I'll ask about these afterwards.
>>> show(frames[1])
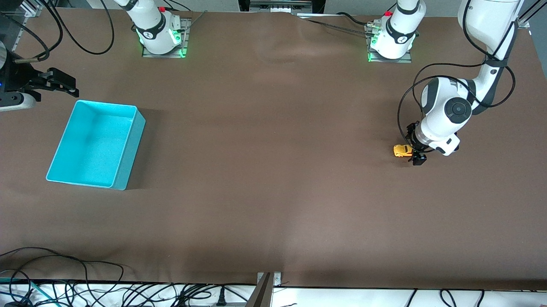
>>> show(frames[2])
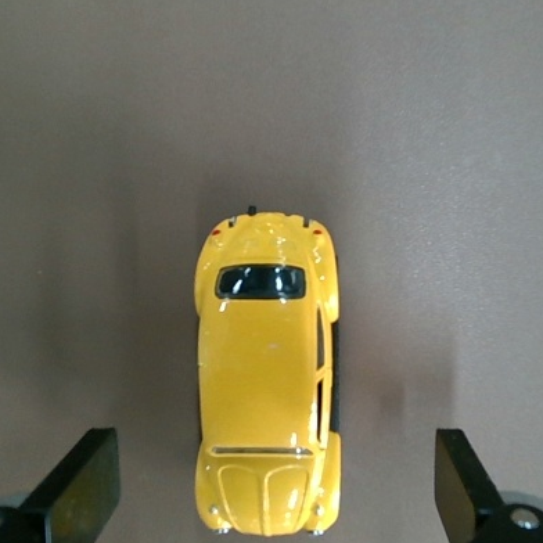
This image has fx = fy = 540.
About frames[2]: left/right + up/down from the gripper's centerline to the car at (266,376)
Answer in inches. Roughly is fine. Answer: 0 left; 1 up
